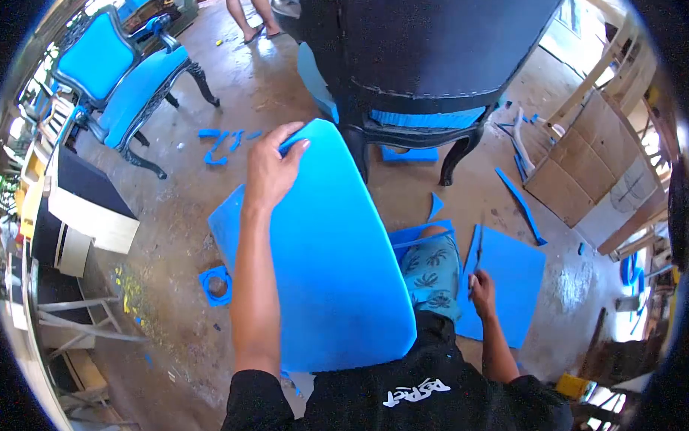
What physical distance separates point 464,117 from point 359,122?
23.8 centimetres

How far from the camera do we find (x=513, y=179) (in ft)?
2.773

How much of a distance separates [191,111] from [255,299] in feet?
4.559

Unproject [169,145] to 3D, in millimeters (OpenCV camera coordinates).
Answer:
(-1084, -433, 1075)

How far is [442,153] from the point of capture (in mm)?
861

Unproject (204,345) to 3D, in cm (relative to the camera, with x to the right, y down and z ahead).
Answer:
(-60.6, 57.5, 74.7)

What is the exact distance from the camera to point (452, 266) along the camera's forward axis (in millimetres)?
575

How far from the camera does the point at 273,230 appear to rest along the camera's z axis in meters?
0.445

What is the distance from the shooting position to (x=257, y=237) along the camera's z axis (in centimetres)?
29.5

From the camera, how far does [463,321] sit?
678 mm

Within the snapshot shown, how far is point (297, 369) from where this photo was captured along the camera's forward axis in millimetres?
645

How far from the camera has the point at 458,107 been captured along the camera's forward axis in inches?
14.90

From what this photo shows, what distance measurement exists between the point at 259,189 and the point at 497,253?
83.4cm

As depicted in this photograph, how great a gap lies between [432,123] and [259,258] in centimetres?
42.5

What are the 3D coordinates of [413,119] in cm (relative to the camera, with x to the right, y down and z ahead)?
(14.6, -19.9, 43.7)

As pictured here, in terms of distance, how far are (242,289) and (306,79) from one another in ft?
1.430

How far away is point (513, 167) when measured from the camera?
2.824 feet
